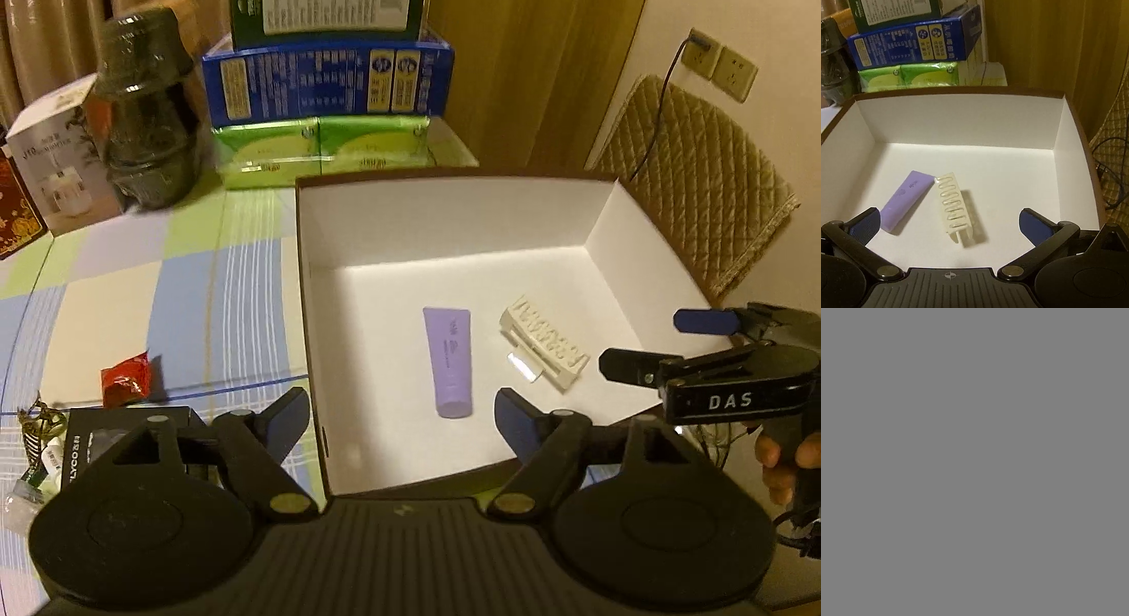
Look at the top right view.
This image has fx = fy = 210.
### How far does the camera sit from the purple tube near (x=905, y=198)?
28.3 centimetres.

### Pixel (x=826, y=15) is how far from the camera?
101.4 centimetres.

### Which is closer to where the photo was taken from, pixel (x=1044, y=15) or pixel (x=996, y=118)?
Pixel (x=996, y=118).

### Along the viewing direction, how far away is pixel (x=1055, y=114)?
29.7 centimetres.

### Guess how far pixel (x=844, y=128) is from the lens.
29.5 centimetres.

